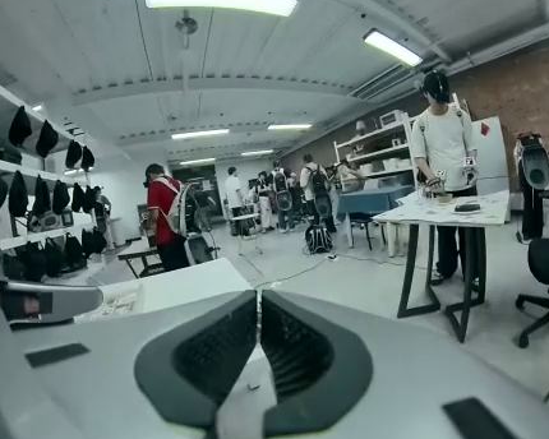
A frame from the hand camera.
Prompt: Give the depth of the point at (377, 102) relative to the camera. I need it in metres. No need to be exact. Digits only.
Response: 3.7

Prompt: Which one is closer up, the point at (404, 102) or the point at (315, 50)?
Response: point at (315, 50)

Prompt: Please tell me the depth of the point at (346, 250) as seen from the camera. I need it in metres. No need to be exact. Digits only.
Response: 2.7

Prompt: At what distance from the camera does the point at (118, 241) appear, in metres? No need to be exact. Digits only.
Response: 4.1

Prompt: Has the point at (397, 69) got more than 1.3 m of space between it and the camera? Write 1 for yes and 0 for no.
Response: 1

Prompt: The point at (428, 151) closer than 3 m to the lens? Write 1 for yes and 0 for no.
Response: 1

